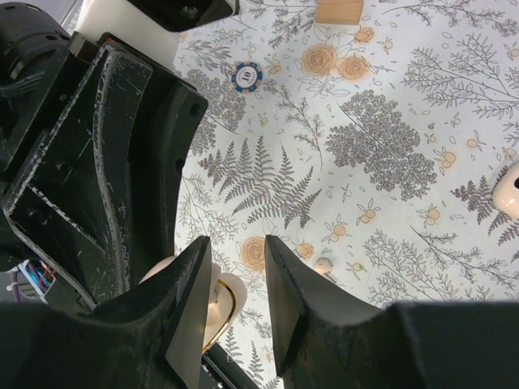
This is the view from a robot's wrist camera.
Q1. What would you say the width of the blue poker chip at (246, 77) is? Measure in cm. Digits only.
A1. 4.0

